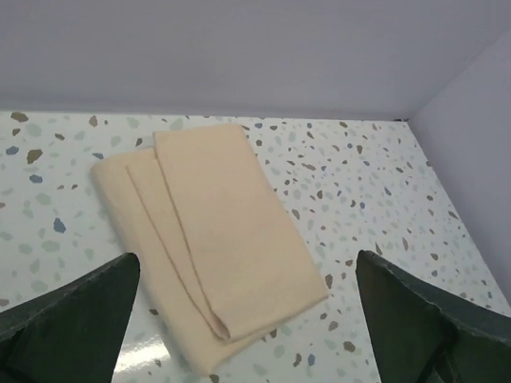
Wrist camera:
In this image, the cloth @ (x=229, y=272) sits on the gripper's left.
Looking down the gripper's axis, the fingertips are behind the cloth by 174 mm.
